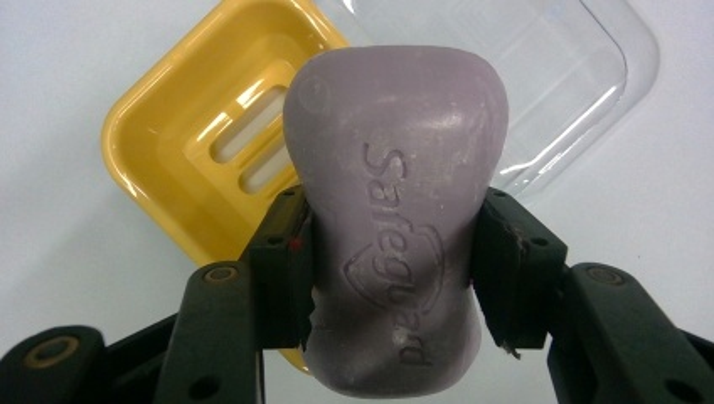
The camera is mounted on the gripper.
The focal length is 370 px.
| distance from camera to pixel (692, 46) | 16.3 cm. |
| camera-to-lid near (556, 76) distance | 16.2 cm. |
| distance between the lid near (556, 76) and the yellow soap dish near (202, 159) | 15.8 cm. |
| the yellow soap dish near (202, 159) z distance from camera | 15.1 cm. |
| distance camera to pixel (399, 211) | 7.9 cm. |
